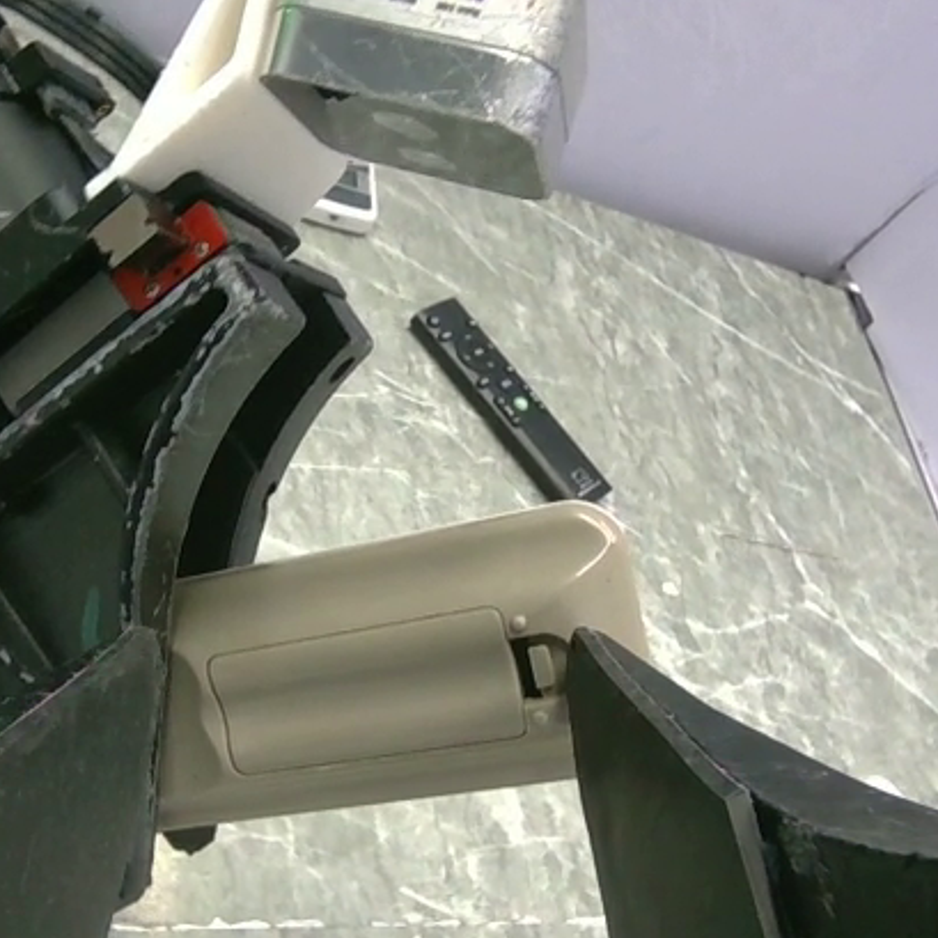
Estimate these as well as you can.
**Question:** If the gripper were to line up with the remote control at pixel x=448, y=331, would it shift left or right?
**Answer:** right

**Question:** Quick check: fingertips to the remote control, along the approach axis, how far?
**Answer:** 35.6cm

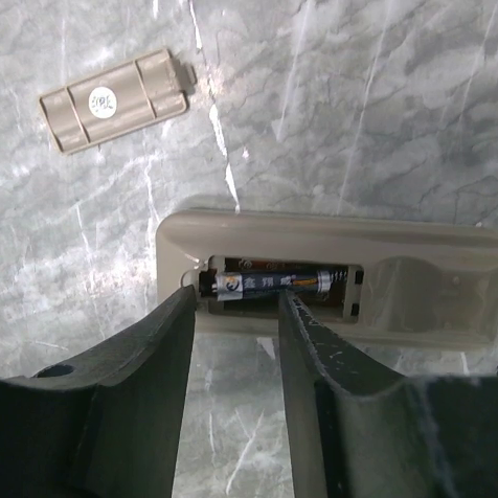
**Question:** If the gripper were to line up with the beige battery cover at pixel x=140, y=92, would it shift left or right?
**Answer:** left

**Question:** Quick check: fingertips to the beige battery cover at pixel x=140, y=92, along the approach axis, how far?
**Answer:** 6.3cm

